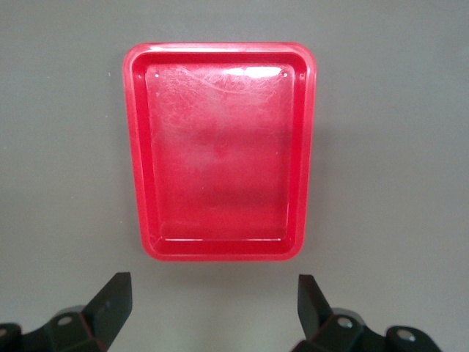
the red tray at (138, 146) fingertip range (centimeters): 30.1
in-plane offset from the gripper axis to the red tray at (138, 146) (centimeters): 12.9 left, 7.5 up
